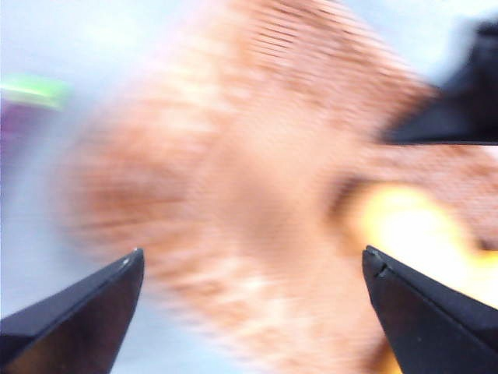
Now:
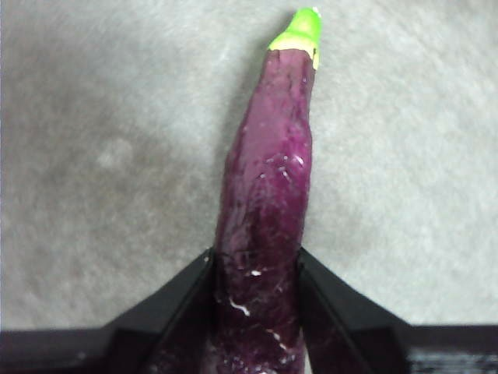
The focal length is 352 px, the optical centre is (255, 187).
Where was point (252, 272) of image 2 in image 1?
out of view
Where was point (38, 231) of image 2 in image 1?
out of view
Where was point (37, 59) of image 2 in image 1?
out of view
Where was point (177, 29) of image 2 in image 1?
[6, 79]
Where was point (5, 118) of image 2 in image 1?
out of view
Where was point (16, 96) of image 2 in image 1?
out of view
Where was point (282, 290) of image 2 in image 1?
moved
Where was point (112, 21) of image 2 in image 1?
out of view
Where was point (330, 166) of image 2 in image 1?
[67, 162]
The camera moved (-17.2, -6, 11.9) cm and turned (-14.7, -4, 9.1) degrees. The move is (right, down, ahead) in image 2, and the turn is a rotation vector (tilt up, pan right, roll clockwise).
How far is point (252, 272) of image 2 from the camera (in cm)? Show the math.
In image 1: out of view, so can't triangulate
Estimated depth ≈ 11.0 cm
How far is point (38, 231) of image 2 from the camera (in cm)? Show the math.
In image 1: out of view, so can't triangulate
Estimated depth ≈ 15.6 cm
